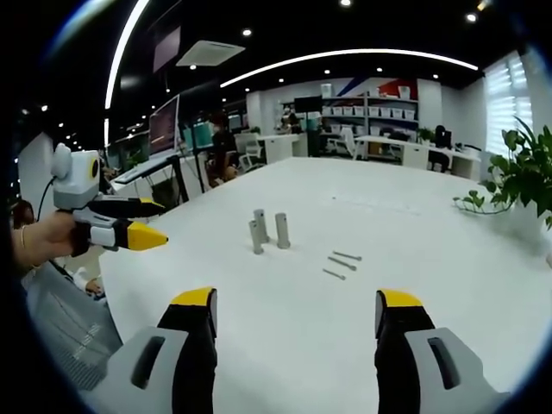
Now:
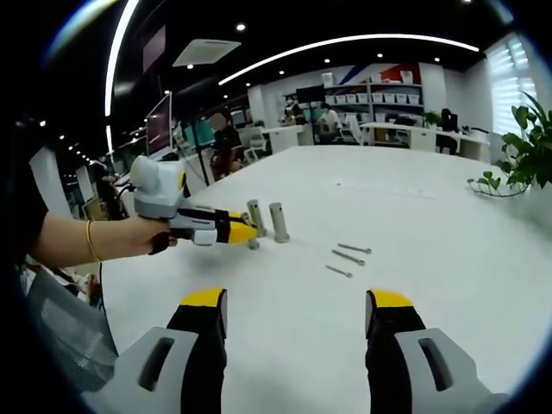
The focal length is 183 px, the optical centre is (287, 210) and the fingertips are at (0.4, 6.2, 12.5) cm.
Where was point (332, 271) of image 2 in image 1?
[328, 274]
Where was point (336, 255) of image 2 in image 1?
[331, 261]
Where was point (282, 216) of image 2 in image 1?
[286, 226]
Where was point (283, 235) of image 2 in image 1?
[285, 242]
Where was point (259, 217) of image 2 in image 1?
[263, 225]
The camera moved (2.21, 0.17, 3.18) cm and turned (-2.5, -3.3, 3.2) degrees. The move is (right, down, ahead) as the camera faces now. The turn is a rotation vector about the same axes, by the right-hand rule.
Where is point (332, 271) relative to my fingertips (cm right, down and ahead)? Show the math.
In image 1: (328, 274)
Lens distortion: small
With the camera's turn undone = (328, 274) rotated by (2.5, 3.3, -3.2) degrees = (342, 263)
Shift in x = 342 - 332 = 10 px
Pixels from centre = 342 - 287 = 55 px
Depth = (focal length × move right - pixels from centre × move ahead) / shift = (183 × 2.21 - 55 × 3.18) / 10 = (404.43 - 174.9) / 10 = 229.53 / 10 = 23.0 cm
Right of the camera ≈ 5.9 cm
Down from the camera ≈ 8.1 cm
Offset = (right, down, depth) - fingertips = (5.9, 8.1, 23.0) - (0.4, 6.2, 12.5) = (5.5, 1.9, 10.5) cm
Between the fingers? no
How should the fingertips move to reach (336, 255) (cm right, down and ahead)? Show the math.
In image 1: (331, 261)
Lens distortion: small
With the camera's turn undone = (331, 261) rotated by (2.5, 3.3, -3.2) degrees = (344, 250)
Shift in x = 344 - 336 = 8 px, too small to triangulate
Depth ≈ 24.7 cm
Right of the camera ≈ 6.9 cm
Down from the camera ≈ 6.4 cm
Offset = (right, down, depth) - fingertips = (6.9, 6.4, 24.7) - (0.4, 6.2, 12.5) = (6.5, 0.2, 12.2) cm
Between the fingers? no
